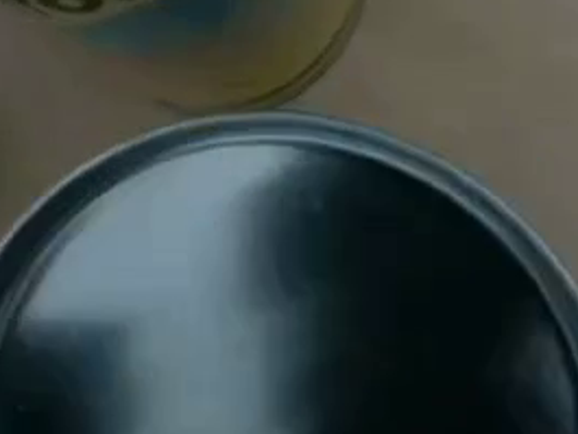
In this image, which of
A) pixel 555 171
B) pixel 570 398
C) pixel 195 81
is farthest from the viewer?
pixel 555 171

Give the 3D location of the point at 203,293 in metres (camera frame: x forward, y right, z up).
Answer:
(0.080, -0.010, -0.009)

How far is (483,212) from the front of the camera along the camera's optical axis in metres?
0.08

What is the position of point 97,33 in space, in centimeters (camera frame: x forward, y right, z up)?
(10.3, -2.8, 2.7)

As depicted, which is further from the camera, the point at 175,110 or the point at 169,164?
the point at 175,110

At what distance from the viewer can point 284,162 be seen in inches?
3.16

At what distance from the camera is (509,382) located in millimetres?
76

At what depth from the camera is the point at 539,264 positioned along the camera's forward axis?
0.08m

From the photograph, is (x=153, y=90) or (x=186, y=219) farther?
(x=153, y=90)

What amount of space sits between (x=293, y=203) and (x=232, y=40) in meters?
0.05

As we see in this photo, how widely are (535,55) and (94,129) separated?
105 mm

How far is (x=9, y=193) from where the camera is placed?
0.587 feet

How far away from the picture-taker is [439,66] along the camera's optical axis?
165 millimetres

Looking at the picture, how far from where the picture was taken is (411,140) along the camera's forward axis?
0.540 ft

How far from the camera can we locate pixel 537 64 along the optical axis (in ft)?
0.53

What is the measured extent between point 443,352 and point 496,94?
0.327ft

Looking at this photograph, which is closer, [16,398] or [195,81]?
[16,398]

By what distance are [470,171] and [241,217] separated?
9.5 centimetres

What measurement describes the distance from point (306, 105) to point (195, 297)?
9.6cm

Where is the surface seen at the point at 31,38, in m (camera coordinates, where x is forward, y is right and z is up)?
(0.180, -0.067, 0.046)

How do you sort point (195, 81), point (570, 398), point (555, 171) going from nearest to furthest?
1. point (570, 398)
2. point (195, 81)
3. point (555, 171)

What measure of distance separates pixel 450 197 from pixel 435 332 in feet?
0.05

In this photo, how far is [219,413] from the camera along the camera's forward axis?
0.08 m
